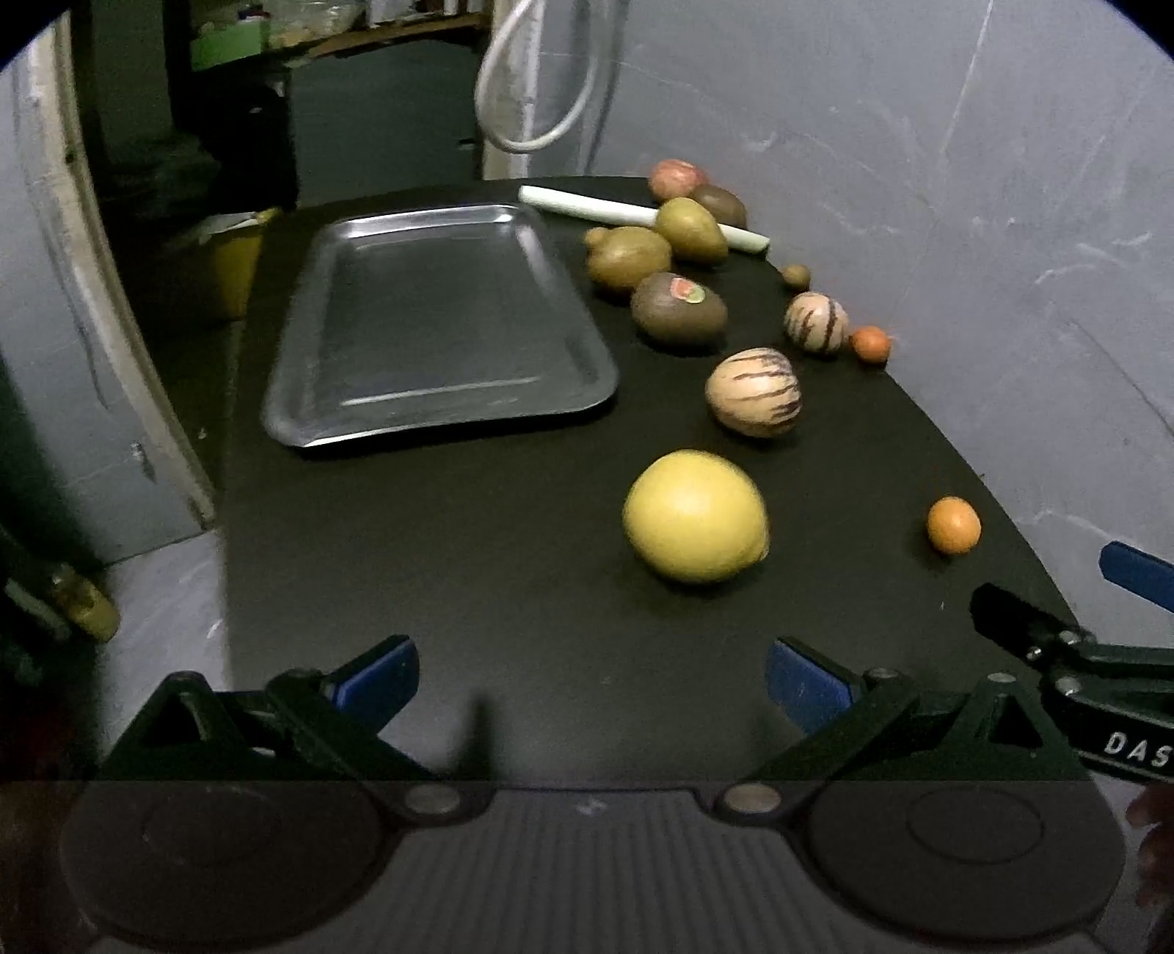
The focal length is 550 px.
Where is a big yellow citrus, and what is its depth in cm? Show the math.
Position in the image: (695, 516)
Edges: (663, 456), (725, 580)
Span in the image = √((725 − 663)² + (580 − 456)²) = 139 px
Physical span ≈ 6.0 cm
Depth = focal length × physical span / span in the image = 550 × 6.0 / 139 = 23.7 cm
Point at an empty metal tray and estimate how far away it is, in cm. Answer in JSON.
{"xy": [441, 323], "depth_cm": 35.3}
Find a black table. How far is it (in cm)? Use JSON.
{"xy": [478, 588], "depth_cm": 23.8}
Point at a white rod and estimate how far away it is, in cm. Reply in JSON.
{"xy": [639, 215], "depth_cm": 46.8}
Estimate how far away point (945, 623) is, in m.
0.253
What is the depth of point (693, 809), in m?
0.056
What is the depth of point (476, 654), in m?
0.218
